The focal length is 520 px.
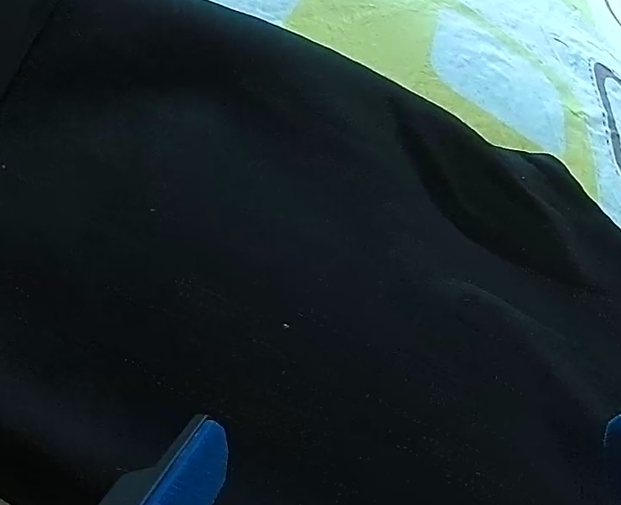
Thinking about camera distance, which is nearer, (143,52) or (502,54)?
(143,52)

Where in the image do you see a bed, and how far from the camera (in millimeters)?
[501, 13], 399 millimeters

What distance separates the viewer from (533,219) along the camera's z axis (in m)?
0.241

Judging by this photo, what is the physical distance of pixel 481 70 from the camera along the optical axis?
0.324 meters

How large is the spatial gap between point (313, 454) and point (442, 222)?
0.365ft

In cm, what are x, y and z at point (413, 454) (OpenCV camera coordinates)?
(3.3, 6.9, 16.4)

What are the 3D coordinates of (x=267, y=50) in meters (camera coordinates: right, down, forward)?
(-0.019, -0.077, 0.189)

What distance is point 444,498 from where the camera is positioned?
6.32 inches

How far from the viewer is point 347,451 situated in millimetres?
154

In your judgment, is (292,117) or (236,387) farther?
(292,117)

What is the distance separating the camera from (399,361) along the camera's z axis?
0.177 m

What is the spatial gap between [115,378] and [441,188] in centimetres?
15.3

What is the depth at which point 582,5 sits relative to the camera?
1.907 feet

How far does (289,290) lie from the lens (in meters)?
0.166

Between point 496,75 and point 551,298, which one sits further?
point 496,75

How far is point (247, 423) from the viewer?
0.466 feet

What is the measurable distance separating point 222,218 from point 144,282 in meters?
0.032

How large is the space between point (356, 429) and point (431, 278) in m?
0.066
